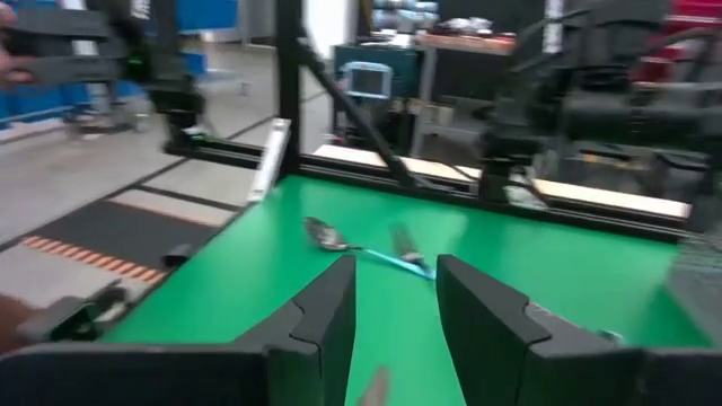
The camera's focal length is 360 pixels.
Q1. Is the blue handle near column 392, row 259 less than 60 centimetres away from the gripper tips or not?
A1. yes

